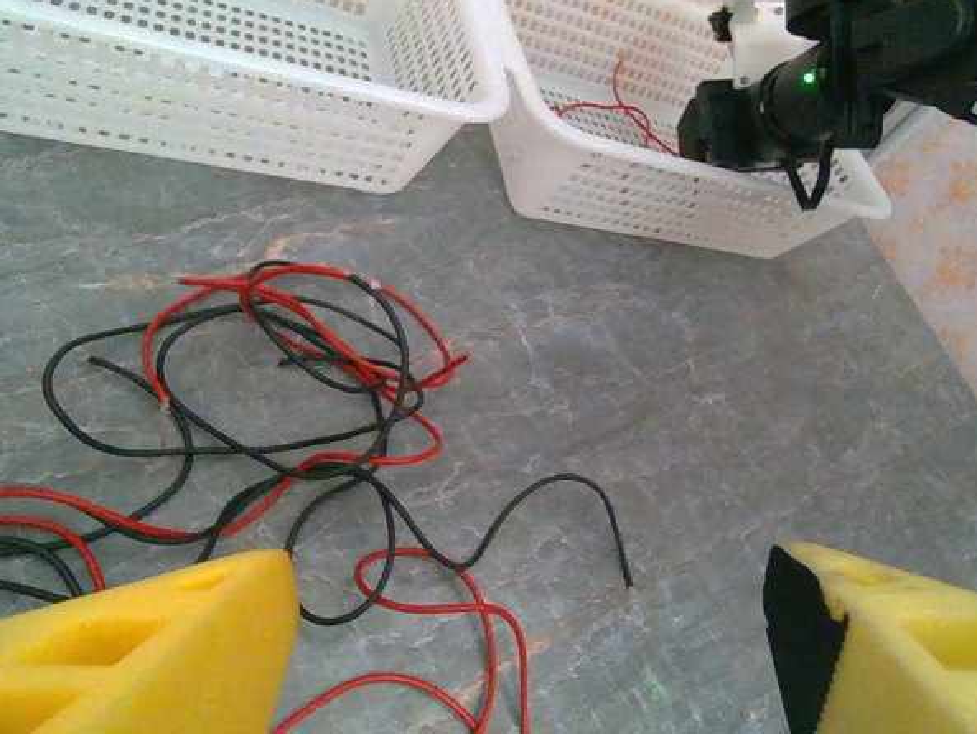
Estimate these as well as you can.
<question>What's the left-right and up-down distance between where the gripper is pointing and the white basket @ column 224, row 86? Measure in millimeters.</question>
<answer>150 mm to the left / 46 mm up.</answer>
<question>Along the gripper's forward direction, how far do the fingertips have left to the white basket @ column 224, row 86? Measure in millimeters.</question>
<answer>268 mm.</answer>
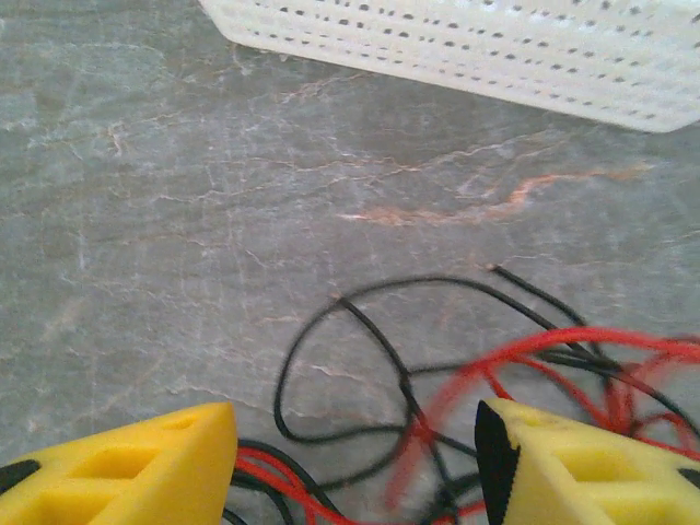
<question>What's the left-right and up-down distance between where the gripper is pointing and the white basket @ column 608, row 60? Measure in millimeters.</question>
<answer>114 mm to the right / 71 mm up.</answer>
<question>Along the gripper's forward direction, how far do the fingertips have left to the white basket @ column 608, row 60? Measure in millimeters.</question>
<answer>143 mm.</answer>
